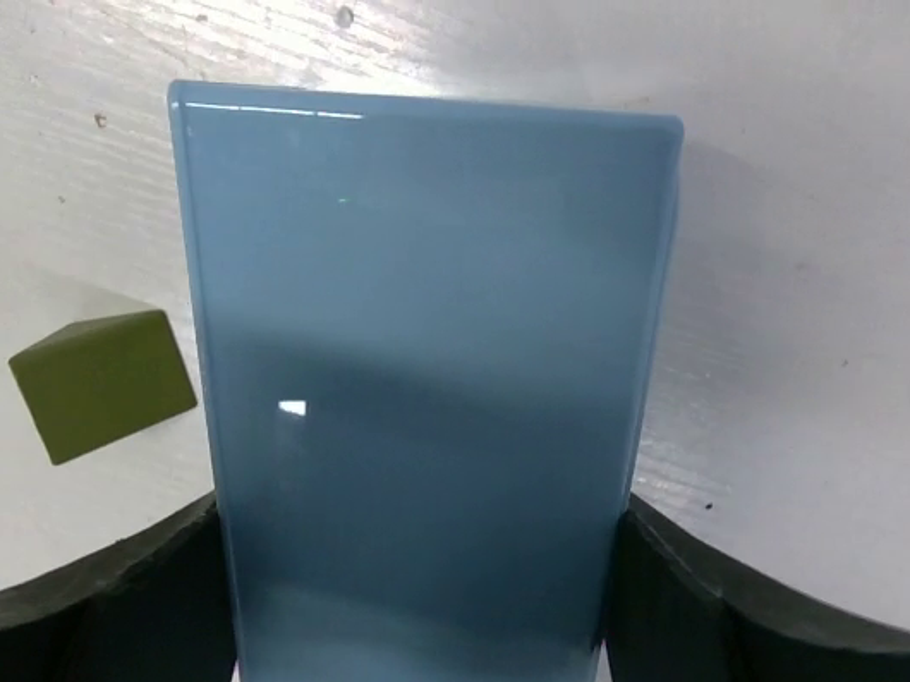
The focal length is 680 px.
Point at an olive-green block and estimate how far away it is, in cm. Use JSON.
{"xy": [102, 378], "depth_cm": 17.4}
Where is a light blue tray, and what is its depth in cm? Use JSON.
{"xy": [426, 275], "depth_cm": 9.9}
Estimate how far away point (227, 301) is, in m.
0.10
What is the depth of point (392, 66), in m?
0.15
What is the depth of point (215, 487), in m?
0.12
